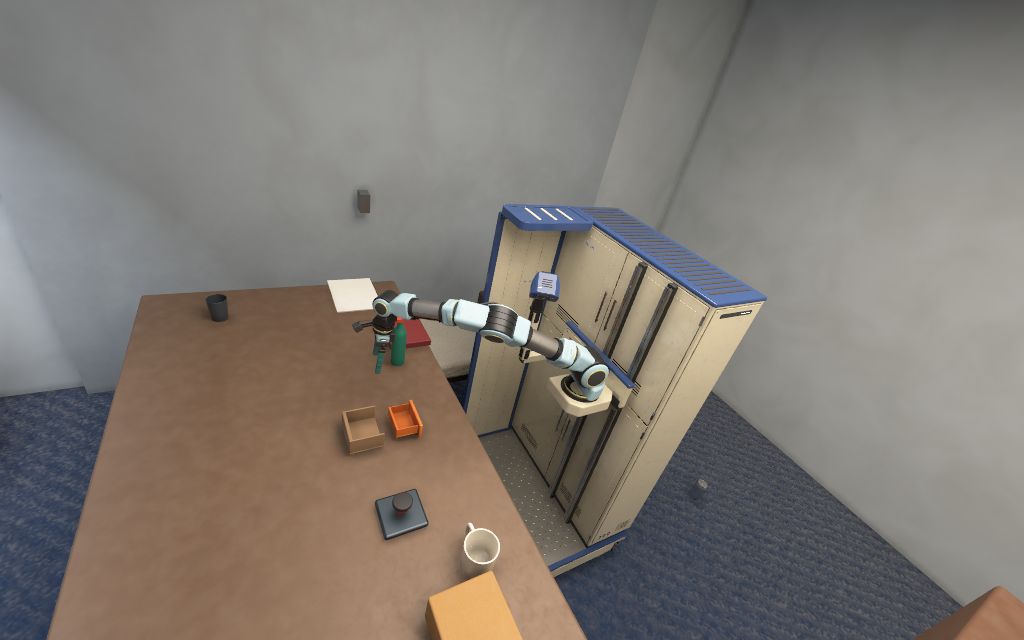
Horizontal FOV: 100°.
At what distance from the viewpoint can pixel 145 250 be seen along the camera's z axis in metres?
2.029

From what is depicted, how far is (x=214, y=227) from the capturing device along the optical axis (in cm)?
210.7

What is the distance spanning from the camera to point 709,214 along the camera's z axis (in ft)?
10.763

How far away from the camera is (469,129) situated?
7.913 ft

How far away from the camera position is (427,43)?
6.841 feet

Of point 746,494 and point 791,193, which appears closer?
point 746,494

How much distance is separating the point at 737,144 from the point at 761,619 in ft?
9.342

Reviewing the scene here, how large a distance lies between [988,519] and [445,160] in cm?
333.4

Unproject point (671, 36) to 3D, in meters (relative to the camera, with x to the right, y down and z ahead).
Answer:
(1.013, -1.800, 2.743)

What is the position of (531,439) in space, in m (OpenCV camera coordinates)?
(0.101, 0.619, 2.238)

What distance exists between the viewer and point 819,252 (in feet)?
8.724

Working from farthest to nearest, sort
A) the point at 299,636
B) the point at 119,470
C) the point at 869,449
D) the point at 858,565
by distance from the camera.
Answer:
the point at 869,449, the point at 858,565, the point at 119,470, the point at 299,636

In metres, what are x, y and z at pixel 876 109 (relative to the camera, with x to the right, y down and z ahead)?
(1.980, -1.144, 2.347)

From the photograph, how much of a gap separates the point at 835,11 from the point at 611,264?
2.315 m

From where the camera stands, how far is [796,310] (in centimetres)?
281.0

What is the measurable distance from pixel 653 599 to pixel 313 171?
8.552 ft

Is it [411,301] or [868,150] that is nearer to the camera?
[411,301]

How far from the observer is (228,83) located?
6.007 feet

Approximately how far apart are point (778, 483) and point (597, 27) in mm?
2944

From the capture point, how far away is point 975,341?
210.8 centimetres

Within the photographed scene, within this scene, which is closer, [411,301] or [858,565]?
[411,301]

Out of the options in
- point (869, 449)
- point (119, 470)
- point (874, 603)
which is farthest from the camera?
point (869, 449)

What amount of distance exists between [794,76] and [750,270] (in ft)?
4.003
